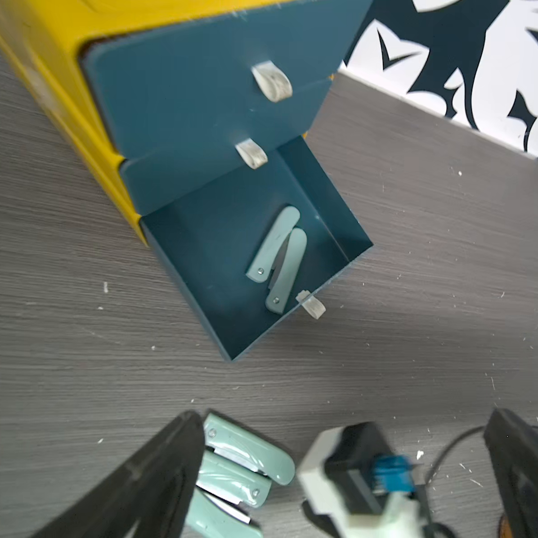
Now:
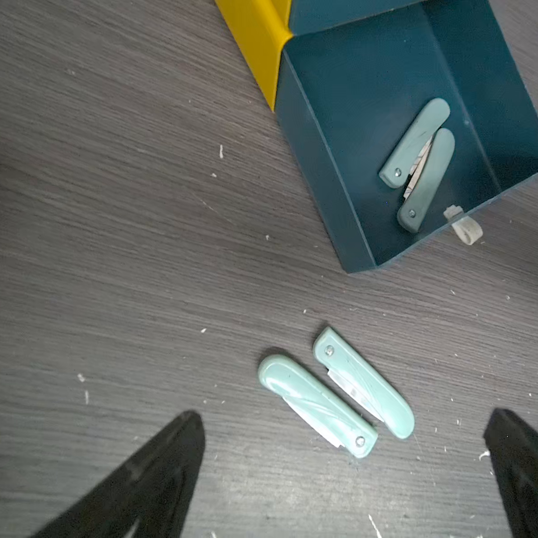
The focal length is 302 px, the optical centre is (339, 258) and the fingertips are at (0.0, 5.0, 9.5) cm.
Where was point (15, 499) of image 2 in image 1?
out of view
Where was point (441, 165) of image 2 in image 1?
[297, 257]
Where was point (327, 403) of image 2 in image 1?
[224, 470]
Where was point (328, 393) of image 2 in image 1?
[224, 462]
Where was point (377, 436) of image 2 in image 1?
[270, 484]
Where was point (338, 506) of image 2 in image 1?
out of view
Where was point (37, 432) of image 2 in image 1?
out of view
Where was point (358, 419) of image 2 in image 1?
[252, 476]
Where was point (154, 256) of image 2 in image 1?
[48, 389]
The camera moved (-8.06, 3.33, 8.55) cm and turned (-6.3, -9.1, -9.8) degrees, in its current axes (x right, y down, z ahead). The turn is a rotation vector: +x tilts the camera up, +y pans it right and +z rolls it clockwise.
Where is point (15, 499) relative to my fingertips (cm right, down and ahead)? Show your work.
Match in image 1: out of view, so can't triangulate
Depth ≈ 16.0 cm
Right of the camera ≈ -17.2 cm
Down from the camera ≈ 12.0 cm
Offset = (right, down, depth) − fingertips = (-17.2, 12.0, 16.0) − (0.0, 5.0, 9.5) = (-17.2, 7.0, 6.5) cm
Would the fingertips close on that exact spot? no
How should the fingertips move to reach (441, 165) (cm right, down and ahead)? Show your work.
Match in image 1: (297, 257)
Lens distortion: small
Without the rotation = (297, 257) rotated by (6.3, 9.1, 9.8) degrees = (349, 221)
Shift in x = 349 − 441 = -92 px
Pixels from centre = 349 − 339 = 10 px
Depth = (focal length × move right − pixels from centre × move ahead) / shift = (302 × (-8.06) − 10 × 8.55) / (-92) = (-2434.12 − 85.5) / (-92) = -2519.62 / (-92) = 27.4 cm
Right of the camera ≈ 9.2 cm
Down from the camera ≈ -7.9 cm
Offset = (right, down, depth) − fingertips = (9.2, -7.9, 27.4) − (0.0, 5.0, 9.5) = (9.2, -12.9, 17.9) cm
Would the fingertips close on that exact spot? no
